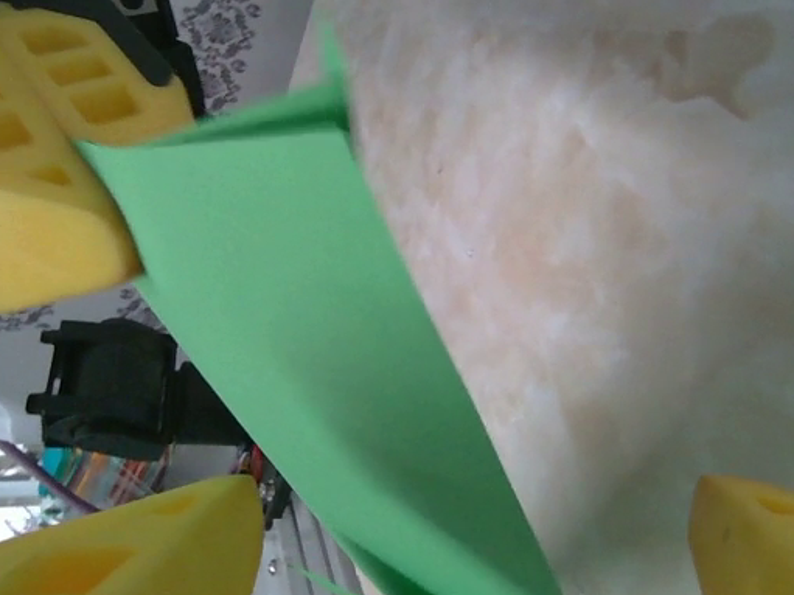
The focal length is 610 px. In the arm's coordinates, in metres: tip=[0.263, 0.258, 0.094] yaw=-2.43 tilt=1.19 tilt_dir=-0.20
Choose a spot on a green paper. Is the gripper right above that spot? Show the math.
Green paper: pixel (278, 281)
Where the gripper would land: (787, 506)
Offset right in the picture ≈ 0.013 m (measured parallel to the ground, though from here the point appears left of the landing spot)
Offset up in the picture ≈ 0.026 m
Picture right, in the arm's axes = (cos(yaw), sin(yaw)) = (cos(-2.43), sin(-2.43)) = (-0.757, -0.653)
Picture up, in the arm's axes = (-sin(yaw), cos(yaw)) = (0.653, -0.757)
Move = offset right * picture right + offset up * picture up = 0.013 * (-0.757, -0.653) + 0.026 * (0.653, -0.757) = (0.007, -0.028) m
Goal = tip + move = (0.263, 0.258) + (0.007, -0.028) = (0.270, 0.230) m
Distance to move = sqrt(0.007^2 + (-0.028)^2) = 0.029 m
Lined up (within 0.02 m)? 0.029 >= 0.02, so no
